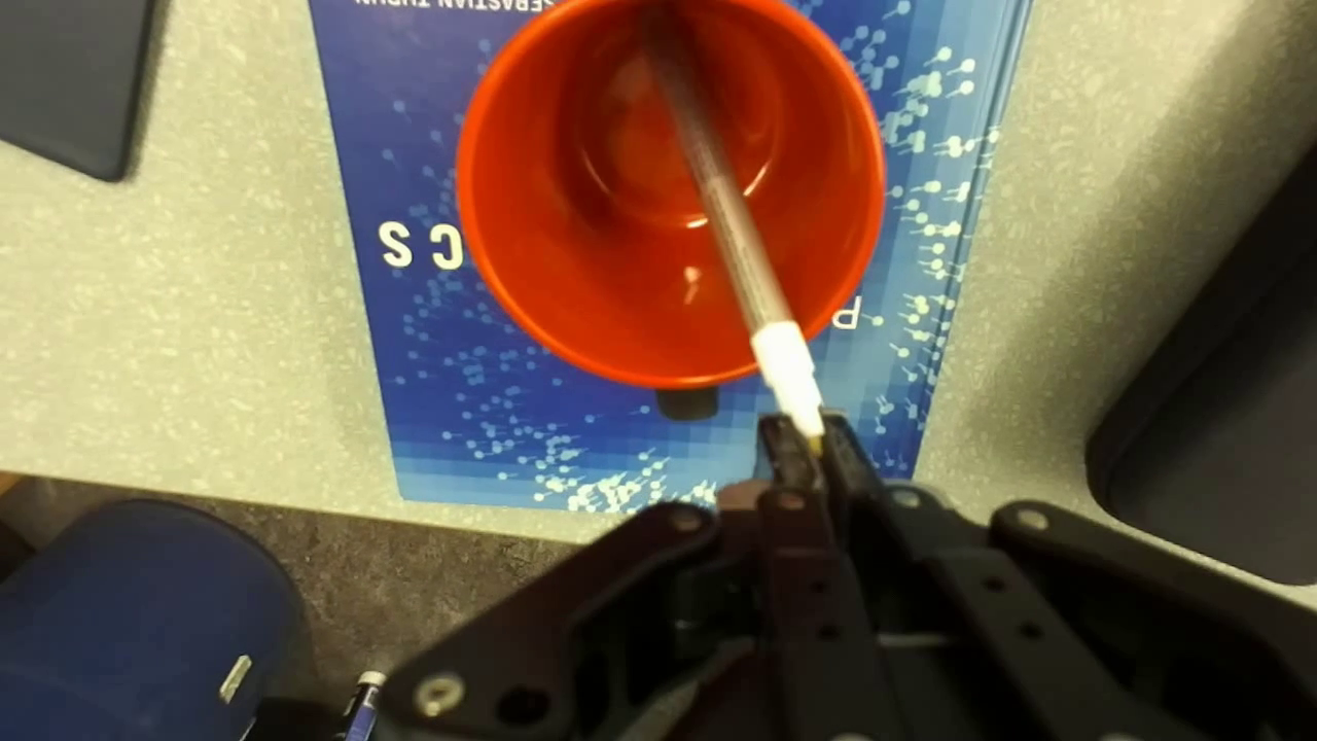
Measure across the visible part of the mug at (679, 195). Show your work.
Physical size ~ 8.7 cm
Edges: (457, 195), (884, 195)
Size in pixels = 884 - 457 = 427 px
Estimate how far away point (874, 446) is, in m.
0.290
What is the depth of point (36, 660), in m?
1.181
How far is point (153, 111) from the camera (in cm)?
27.5
